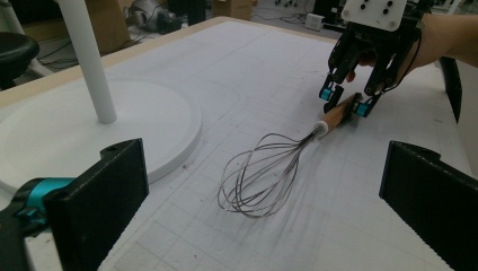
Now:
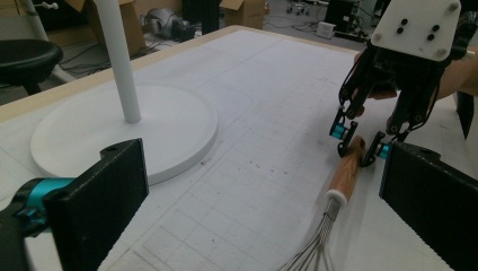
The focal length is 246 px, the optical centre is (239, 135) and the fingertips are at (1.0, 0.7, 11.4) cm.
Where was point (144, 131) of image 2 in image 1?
[121, 132]
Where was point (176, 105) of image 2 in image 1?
[156, 102]
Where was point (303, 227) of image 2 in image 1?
[295, 236]
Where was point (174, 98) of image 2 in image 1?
[154, 95]
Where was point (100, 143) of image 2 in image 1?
[68, 148]
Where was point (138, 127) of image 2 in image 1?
[113, 127]
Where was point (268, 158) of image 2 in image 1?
[256, 159]
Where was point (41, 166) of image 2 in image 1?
out of view
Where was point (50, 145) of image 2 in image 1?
[10, 149]
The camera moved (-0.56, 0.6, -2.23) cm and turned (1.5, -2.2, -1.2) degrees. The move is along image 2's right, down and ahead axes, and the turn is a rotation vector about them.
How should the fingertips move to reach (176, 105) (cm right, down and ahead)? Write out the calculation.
Match in image 1: (156, 102)
Lens distortion: small
Without the rotation = (156, 102) rotated by (-1.5, 2.2, 1.2) degrees = (167, 107)
Parallax in x = 167 - 176 = -9 px, too small to triangulate
Depth by eye: about 33.6 cm
Right of the camera = (x - centre x) * depth / focal length = (176 - 239) * 33.6 / 246 = -8.6 cm
Down from the camera = (y - centre y) * depth / focal length = (105 - 135) * 33.6 / 246 = -4.1 cm
Offset = (right, down, depth) - fingertips = (-8.6, -4.1, 33.6) - (1.0, 0.7, 11.4) = (-9.6, -4.8, 22.2) cm
Would closing now pinch that exact spot? no
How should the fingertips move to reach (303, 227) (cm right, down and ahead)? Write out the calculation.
Match in image 1: (295, 236)
Lens distortion: small
Without the rotation = (295, 236) rotated by (-1.5, 2.2, 1.2) degrees = (303, 246)
Parallax in y = 246 - 227 = 19 px
Pixels from centre = 246 - 135 = 111 px
Depth = (focal length * move down - pixels from centre * move ahead) / parallax = (246 * 0.6 - 111 * (-2.23)) / 19 = (147.6 - (-247.53)) / 19 = 395.13 / 19 = 20.8 cm
Right of the camera = (x - centre x) * depth / focal length = (303 - 239) * 20.8 / 246 = 5.4 cm
Down from the camera = (y - centre y) * depth / focal length = (227 - 135) * 20.8 / 246 = 7.8 cm
Offset = (right, down, depth) - fingertips = (5.4, 7.8, 20.8) - (1.0, 0.7, 11.4) = (4.4, 7.1, 9.4) cm
Would closing now pinch that exact spot? no
